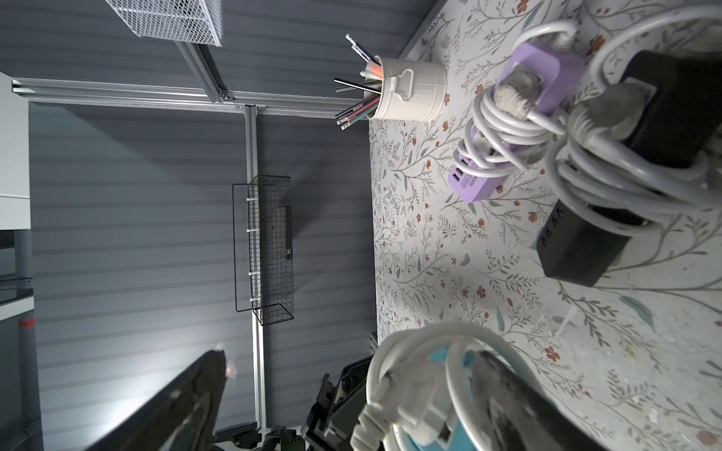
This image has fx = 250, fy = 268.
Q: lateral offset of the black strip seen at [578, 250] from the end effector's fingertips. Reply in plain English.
About 17.5 cm right, I think.
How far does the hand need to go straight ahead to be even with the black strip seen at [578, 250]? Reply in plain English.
About 10.4 cm, forward only.
